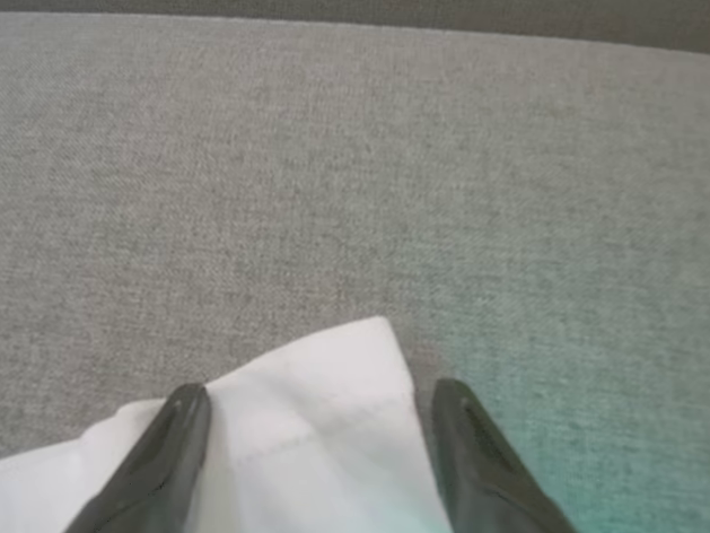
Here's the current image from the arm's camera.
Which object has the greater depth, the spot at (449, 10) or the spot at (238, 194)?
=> spot at (449, 10)
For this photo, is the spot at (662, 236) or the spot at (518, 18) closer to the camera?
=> spot at (662, 236)
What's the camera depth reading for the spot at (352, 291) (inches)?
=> 4.2
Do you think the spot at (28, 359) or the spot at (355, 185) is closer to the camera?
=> spot at (28, 359)
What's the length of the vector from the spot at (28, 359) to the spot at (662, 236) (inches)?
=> 4.9
